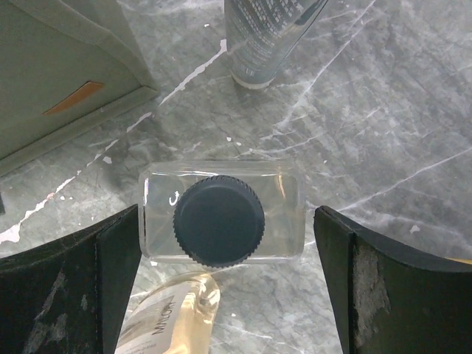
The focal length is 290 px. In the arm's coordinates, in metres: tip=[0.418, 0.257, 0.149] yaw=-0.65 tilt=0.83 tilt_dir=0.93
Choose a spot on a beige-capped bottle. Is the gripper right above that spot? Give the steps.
Beige-capped bottle: at (172, 320)
Spot straight below the gripper: (235, 207)
Gap right in the picture: about -0.045 m
Gap up in the picture: about -0.089 m
Picture right, in the arm's axes = (cos(yaw), sin(yaw)) = (cos(-0.65), sin(-0.65)) = (0.796, -0.605)
Picture up, in the arm's axes = (-sin(yaw), cos(yaw)) = (0.605, 0.796)
Move = gap right * picture right + gap up * picture up = -0.045 * (0.796, -0.605) + (-0.089) * (0.605, 0.796) = (-0.090, -0.044) m
Target = tip + move = (0.418, 0.257) + (-0.090, -0.044) = (0.328, 0.213) m
Distance to move = sqrt((-0.090)^2 + (-0.044)^2) = 0.100 m
Lined up (within 0.02 m)? 0.100 >= 0.02, so no
